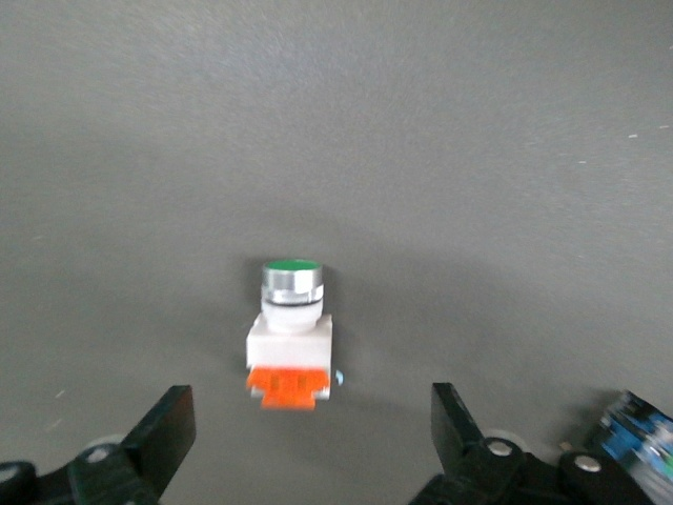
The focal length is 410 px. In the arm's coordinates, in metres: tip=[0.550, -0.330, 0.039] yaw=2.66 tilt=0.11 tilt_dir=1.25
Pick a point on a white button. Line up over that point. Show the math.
White button: at (289, 334)
Going straight down, the gripper lands at: (315, 389)
Gap right in the picture ≈ -0.011 m
Gap up in the picture ≈ 0.025 m
Picture right, in the arm's axes = (cos(yaw), sin(yaw)) = (cos(2.66), sin(2.66)) = (-0.886, 0.463)
Picture up, in the arm's axes = (-sin(yaw), cos(yaw)) = (-0.463, -0.886)
Move = gap right × picture right + gap up × picture up = -0.011 × (-0.886, 0.463) + 0.025 × (-0.463, -0.886) = (-0.002, -0.027) m
Target = tip + move = (0.550, -0.330) + (-0.002, -0.027) = (0.548, -0.357) m
Distance to move = √((-0.002)² + (-0.027)²) = 0.027 m
Lined up already (within 0.02 m)? 0.027 ≥ 0.02, so no
